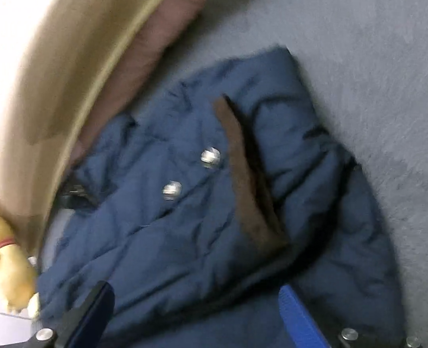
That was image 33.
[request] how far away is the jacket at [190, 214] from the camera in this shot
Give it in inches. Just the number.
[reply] 6.8
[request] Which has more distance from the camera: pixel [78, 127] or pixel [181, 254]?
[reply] pixel [78, 127]
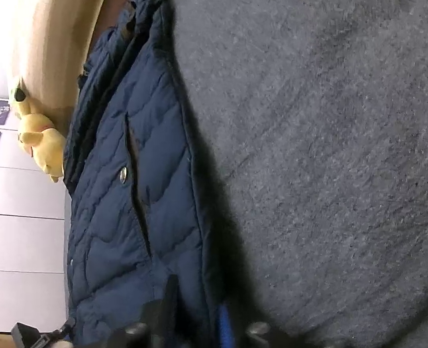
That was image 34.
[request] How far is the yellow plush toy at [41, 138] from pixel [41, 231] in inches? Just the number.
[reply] 39.9
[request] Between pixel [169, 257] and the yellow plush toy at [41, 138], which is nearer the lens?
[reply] pixel [169, 257]
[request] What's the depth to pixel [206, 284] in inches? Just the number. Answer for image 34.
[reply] 4.4
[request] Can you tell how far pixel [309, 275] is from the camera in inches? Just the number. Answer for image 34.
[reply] 3.7
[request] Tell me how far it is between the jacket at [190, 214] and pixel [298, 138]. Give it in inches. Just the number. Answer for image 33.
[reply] 3.6
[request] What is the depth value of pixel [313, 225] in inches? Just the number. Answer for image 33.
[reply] 4.9
